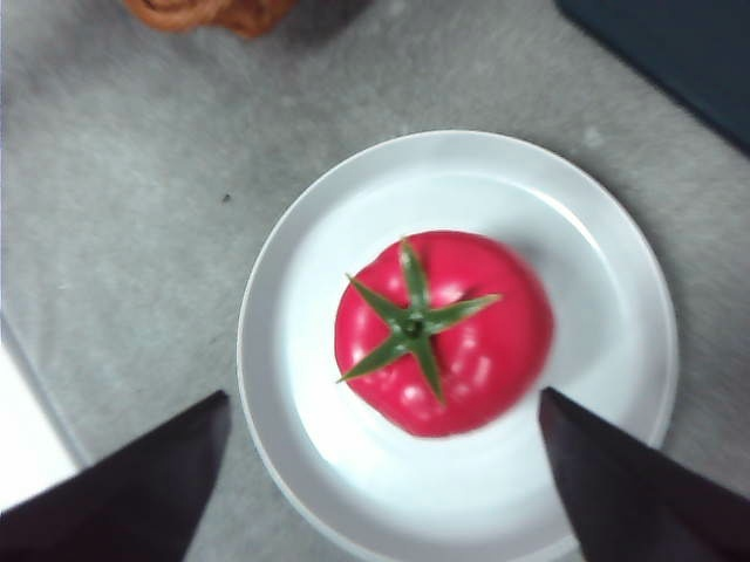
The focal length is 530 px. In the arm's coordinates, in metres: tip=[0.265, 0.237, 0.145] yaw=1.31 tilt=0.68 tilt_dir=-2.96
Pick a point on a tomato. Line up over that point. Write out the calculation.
Tomato: pixel (442, 331)
Spot straight below the gripper: (445, 407)
Offset right in the picture ≈ 0.001 m
Offset up in the picture ≈ 0.025 m
Picture right, in the arm's axes = (cos(yaw), sin(yaw)) = (cos(1.31), sin(1.31)) = (0.258, 0.966)
Picture up, in the arm's axes = (-sin(yaw), cos(yaw)) = (-0.966, 0.258)
Move = offset right × picture right + offset up × picture up = 0.001 × (0.258, 0.966) + 0.025 × (-0.966, 0.258) = (-0.024, 0.007) m
Target = tip + move = (0.265, 0.237) + (-0.024, 0.007) = (0.241, 0.244) m
Distance to move = √((-0.024)² + 0.007²) = 0.025 m
Lined up already (within 0.02 m)? 0.025 ≥ 0.02, so no
